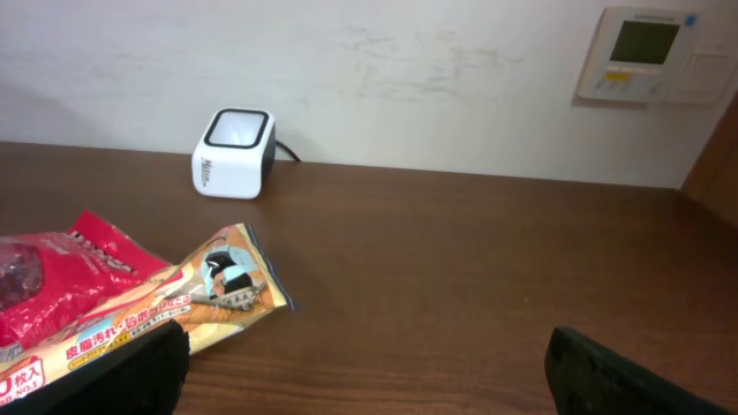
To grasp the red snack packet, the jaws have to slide left.
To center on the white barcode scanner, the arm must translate left.
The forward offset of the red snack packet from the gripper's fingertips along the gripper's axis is 16.1 cm.
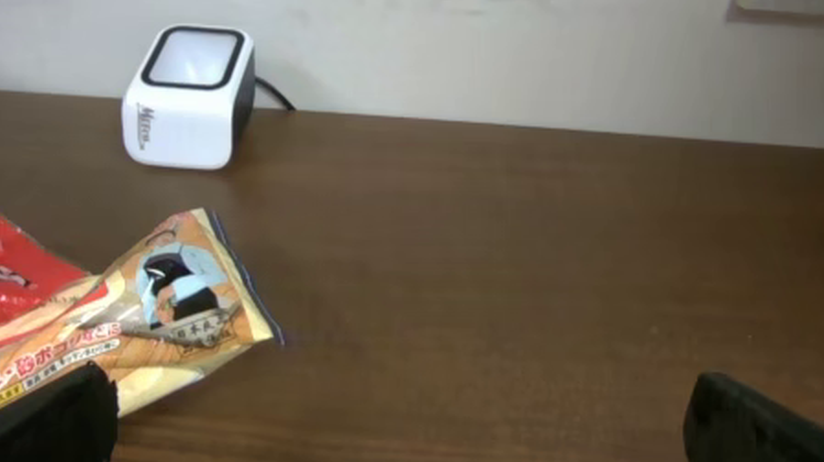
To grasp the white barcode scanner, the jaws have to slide left.
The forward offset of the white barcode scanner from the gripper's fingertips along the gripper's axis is 40.6 cm.
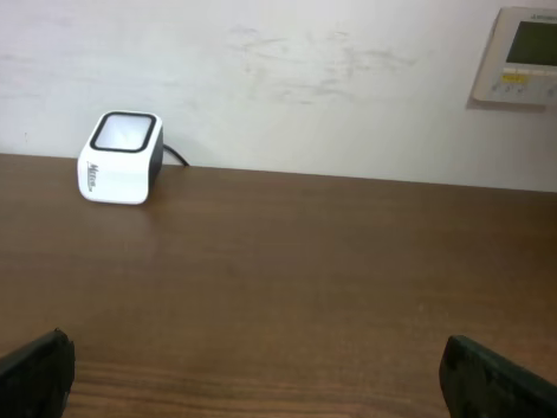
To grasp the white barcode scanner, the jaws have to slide left.
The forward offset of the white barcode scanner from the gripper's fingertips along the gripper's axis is 40.7 cm.
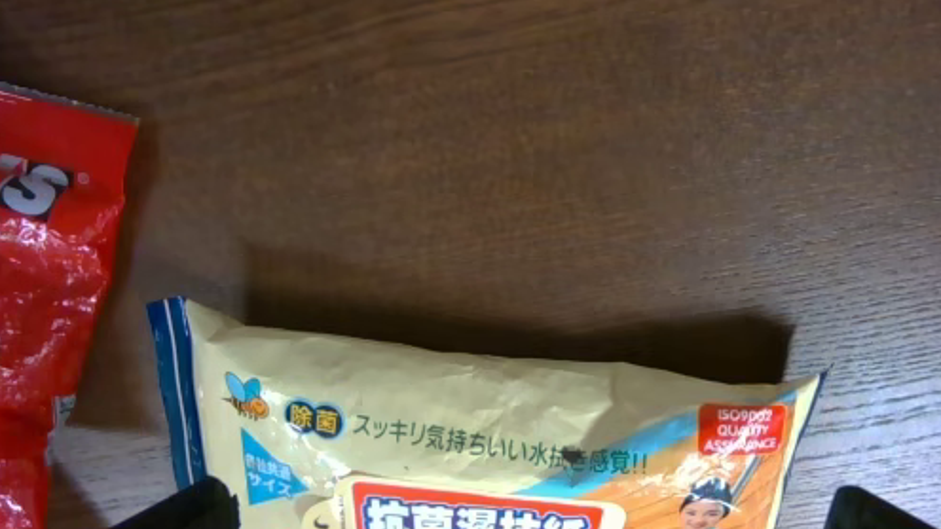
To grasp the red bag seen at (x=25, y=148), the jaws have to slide left.
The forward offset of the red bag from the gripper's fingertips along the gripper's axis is 13.2 cm.
